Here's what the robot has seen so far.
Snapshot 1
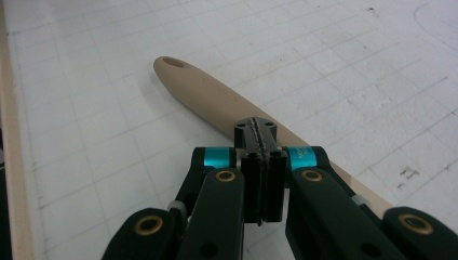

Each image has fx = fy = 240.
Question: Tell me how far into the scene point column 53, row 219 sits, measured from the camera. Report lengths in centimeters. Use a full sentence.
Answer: The estimated depth of point column 53, row 219 from the camera is 10.0 cm.

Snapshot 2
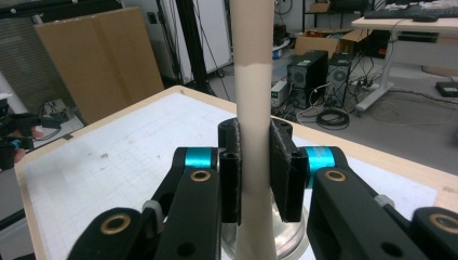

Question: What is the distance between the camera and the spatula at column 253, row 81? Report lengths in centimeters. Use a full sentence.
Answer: The estimated depth of the spatula at column 253, row 81 from the camera is 8.6 cm.

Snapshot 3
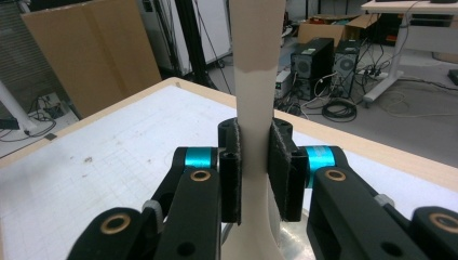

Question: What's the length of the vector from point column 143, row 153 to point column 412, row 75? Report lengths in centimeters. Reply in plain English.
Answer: Straight-line distance, point column 143, row 153 to point column 412, row 75: 213.9 cm.

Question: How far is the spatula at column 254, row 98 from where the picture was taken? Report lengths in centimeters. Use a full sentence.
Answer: In camera coordinates, the spatula at column 254, row 98 has a depth of 9.2 cm.

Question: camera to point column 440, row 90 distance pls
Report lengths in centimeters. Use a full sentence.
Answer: Along the camera's viewing axis, point column 440, row 90 is 159.8 cm out.

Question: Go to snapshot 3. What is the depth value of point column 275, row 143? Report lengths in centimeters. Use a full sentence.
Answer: Point column 275, row 143 has a depth from the camera of 9.3 cm.

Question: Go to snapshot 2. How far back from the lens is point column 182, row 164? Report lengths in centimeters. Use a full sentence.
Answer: The distance from the camera to point column 182, row 164 is 8.0 cm.

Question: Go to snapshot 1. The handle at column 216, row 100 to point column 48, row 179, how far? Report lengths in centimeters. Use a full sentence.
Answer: A straight line from the handle at column 216, row 100 to point column 48, row 179 would be 8.8 cm long.

